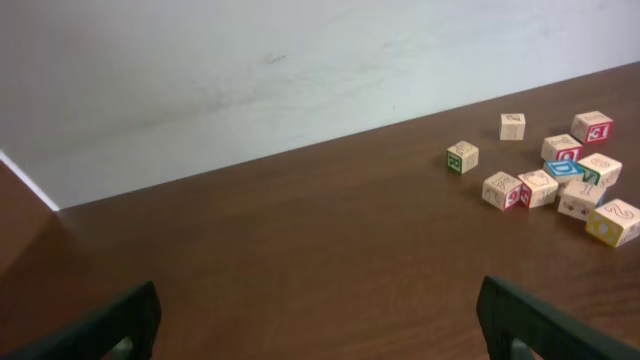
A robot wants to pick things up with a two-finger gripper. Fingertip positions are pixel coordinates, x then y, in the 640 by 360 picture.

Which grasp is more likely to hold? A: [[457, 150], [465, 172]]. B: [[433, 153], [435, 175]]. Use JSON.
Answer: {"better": "A", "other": "misses"}

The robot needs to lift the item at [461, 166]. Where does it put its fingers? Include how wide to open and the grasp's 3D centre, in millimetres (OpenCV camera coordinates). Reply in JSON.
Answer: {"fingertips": [[443, 172], [482, 150]], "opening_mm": 74, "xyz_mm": [202, -28, 459]}

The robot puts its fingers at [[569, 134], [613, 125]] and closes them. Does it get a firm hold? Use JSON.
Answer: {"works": true}

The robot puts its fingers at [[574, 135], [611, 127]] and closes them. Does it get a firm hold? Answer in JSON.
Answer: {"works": true}

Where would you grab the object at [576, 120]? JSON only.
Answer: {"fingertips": [[571, 119], [605, 143]]}

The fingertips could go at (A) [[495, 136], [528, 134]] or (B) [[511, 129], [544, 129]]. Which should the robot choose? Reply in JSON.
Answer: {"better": "A", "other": "finger_hits_object"}

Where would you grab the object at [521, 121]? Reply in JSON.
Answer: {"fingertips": [[489, 142], [532, 121]]}

